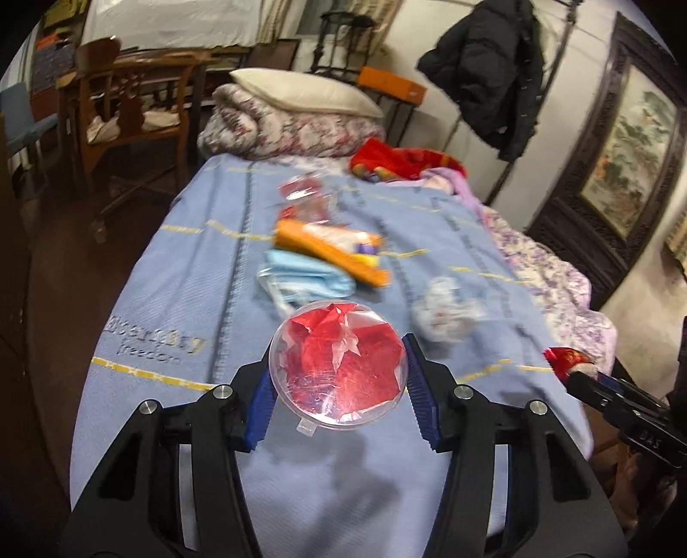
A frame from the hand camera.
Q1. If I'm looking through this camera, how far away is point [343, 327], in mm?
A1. ~107 mm

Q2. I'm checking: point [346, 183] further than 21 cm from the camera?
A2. yes

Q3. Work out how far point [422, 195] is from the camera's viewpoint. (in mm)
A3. ~471 mm

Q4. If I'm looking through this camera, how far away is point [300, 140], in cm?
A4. ~86.7 cm

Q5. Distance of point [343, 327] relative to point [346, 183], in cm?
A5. ~34.1 cm

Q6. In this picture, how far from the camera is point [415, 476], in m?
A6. ~0.131 m

